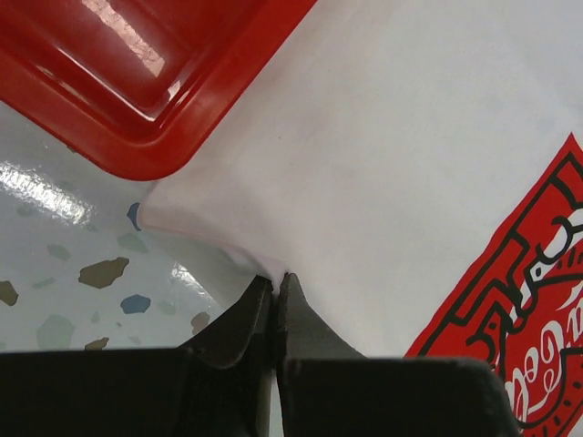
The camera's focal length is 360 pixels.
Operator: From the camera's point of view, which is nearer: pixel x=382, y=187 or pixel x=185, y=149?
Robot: pixel x=185, y=149
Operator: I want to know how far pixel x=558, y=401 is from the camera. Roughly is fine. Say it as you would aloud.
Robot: fourteen inches
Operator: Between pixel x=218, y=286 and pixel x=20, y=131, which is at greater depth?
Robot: pixel x=218, y=286
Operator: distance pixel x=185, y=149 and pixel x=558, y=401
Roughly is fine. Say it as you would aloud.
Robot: seventeen inches
